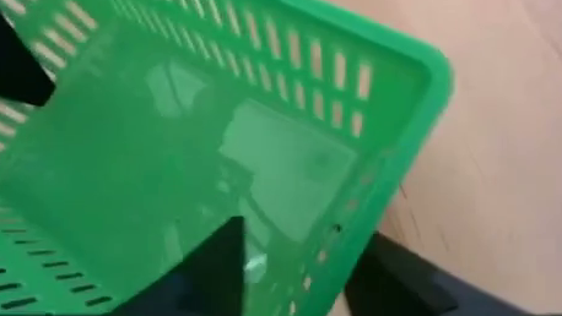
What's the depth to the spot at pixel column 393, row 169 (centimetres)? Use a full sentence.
From where the picture was taken, the spot at pixel column 393, row 169 is about 8.1 centimetres away.
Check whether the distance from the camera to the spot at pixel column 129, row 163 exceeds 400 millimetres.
No.
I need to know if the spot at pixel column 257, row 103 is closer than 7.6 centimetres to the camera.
No.
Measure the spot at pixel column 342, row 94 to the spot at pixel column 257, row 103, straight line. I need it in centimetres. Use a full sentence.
In the real scene, the spot at pixel column 342, row 94 and the spot at pixel column 257, row 103 are separated by 5.2 centimetres, point to point.
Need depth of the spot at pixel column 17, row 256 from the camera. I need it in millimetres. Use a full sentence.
Seen from the camera, the spot at pixel column 17, row 256 lies at a depth of 143 millimetres.
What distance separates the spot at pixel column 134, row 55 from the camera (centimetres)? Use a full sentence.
From the lens, the spot at pixel column 134, row 55 is about 18.1 centimetres away.
